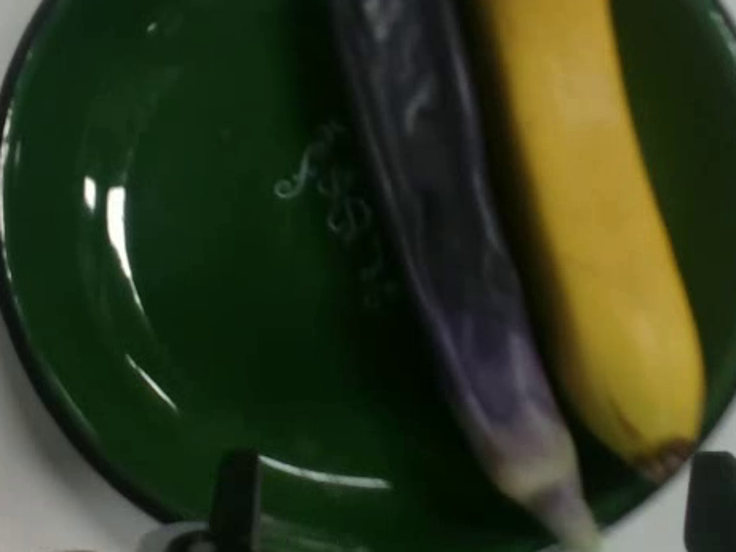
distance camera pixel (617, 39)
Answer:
Approx. 0.287 m
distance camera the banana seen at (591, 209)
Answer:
Approx. 0.251 m
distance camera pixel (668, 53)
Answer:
Approx. 0.281 m
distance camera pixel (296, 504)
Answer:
Approx. 0.261 m
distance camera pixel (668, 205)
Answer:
Approx. 0.277 m
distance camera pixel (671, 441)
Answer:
Approx. 0.234 m
